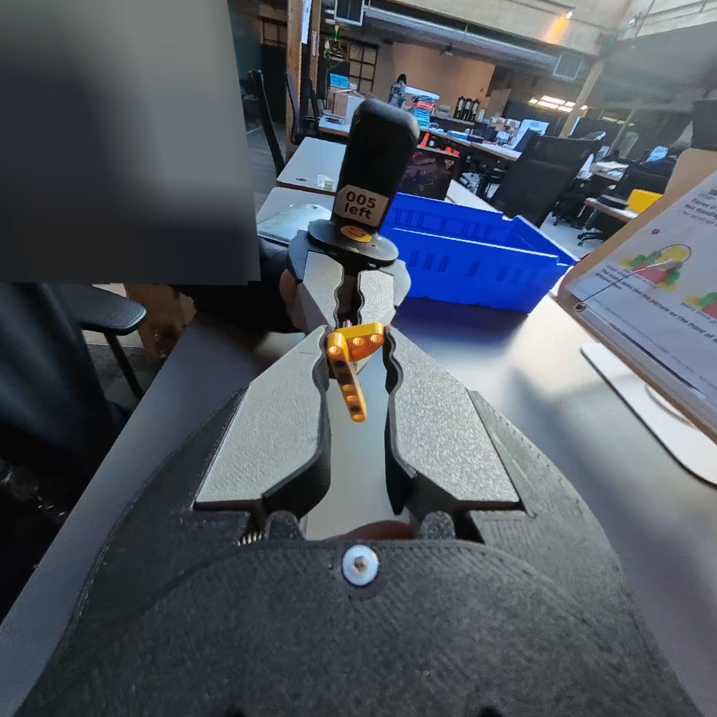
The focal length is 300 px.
From where this photo was taken, how far away is the blue bin near <465, 256>? Tell me briefly.
=> Roughly 42.6 cm from the viewpoint.
What's the depth of the stand near <659, 279> in this frame? Tell me briefly.
=> Somewhere near 33.6 cm.
How far back from the lens is the yellow beam near <360, 341>? Tell me briefly.
=> The yellow beam near <360, 341> sits about 13.0 cm away.
Looking at this photo, what's the depth of the surface at <314, 362>? Tell me briefly.
=> It's about 10.7 cm away.
Determine whether the surface at <316, 472> is located at a distance greater than 5 cm from the camera. (yes/no)
=> yes
How far does the camera sit from the surface at <230, 494>? Tell me briefly.
=> Its depth is about 6.4 cm.
How far is the surface at <609, 378> from where the picture was taken? Tell me briefly.
=> That's 39.8 cm.
